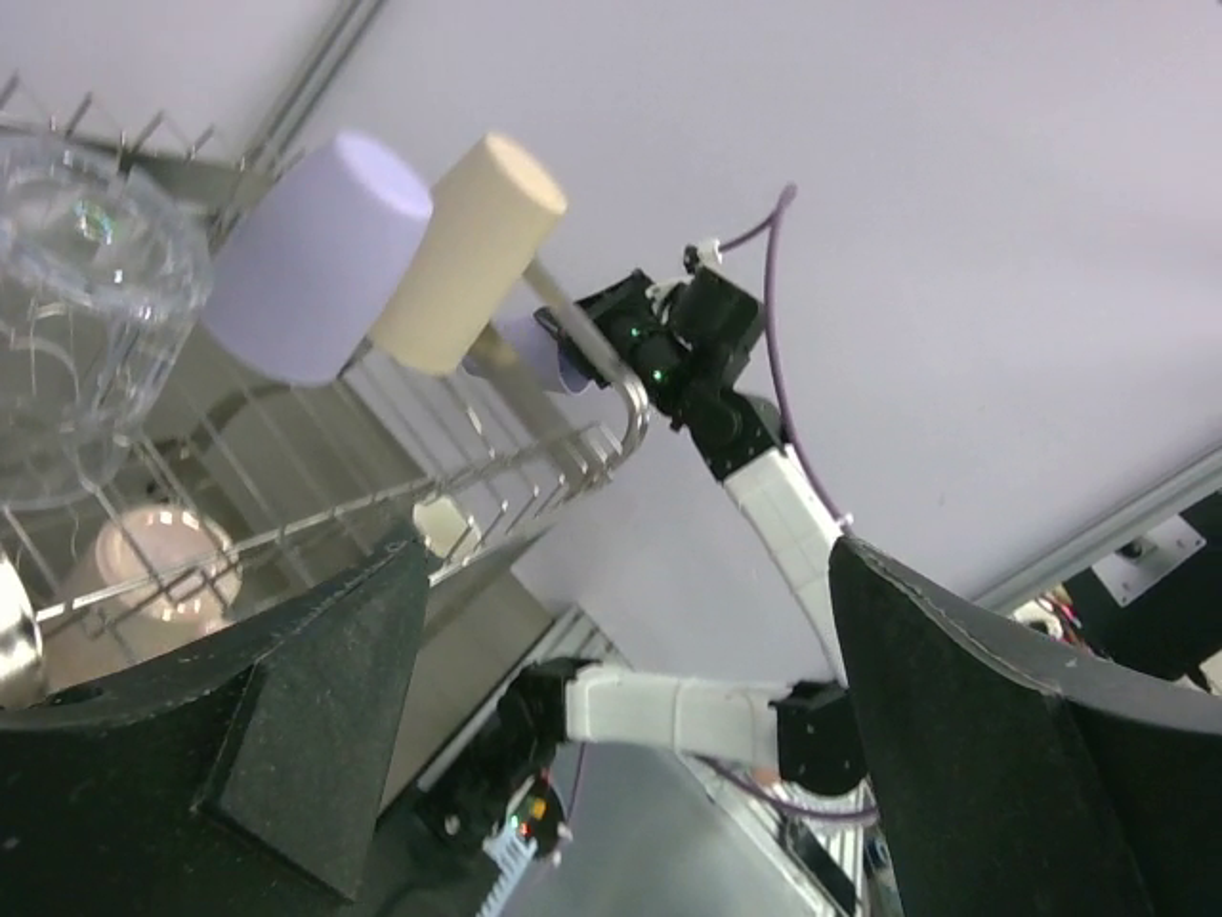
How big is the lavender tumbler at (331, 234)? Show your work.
Actual size ≈ 12.1 cm
Opposite edges: (245, 364), (388, 149)
Apparent size = √((388 - 245)² + (364 - 149)²) = 258 px
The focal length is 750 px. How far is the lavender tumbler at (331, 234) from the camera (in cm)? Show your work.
Distance = focal length × actual size / apparent size = 750 × 12.1 / 258 = 35.2 cm
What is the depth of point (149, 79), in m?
0.793
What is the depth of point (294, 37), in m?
0.883
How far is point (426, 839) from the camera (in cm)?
64.3
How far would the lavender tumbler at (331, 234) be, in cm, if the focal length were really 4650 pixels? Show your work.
Distance = focal length × actual size / apparent size = 4650 × 12.1 / 258 = 218.1 cm
